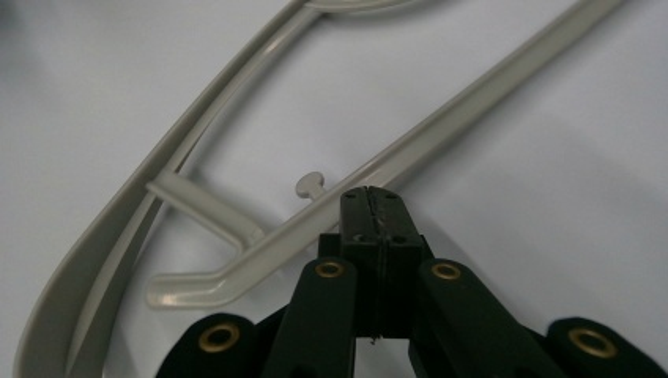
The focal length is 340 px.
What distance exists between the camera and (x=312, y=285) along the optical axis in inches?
2.55

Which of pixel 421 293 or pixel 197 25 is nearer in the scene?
pixel 421 293

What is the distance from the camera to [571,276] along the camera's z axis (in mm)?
106

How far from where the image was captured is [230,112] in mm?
152

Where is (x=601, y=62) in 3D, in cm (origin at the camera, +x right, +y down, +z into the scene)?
(10.7, -5.1, 13.5)

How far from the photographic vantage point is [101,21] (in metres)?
0.19

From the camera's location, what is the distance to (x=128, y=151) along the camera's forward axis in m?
0.15

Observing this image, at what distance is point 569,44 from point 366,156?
9.3 cm

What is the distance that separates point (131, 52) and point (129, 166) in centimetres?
7.0

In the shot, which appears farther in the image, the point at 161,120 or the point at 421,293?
the point at 161,120

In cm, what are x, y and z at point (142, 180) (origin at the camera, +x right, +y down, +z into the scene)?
(-6.7, -0.3, 11.9)

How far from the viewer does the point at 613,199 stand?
0.11 metres

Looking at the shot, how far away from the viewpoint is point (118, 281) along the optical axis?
0.11 metres

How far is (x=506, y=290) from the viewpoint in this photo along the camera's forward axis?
107 millimetres

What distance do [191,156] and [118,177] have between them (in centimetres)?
3.5

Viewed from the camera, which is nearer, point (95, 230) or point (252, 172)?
point (95, 230)

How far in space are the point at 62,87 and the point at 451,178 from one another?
0.19 metres
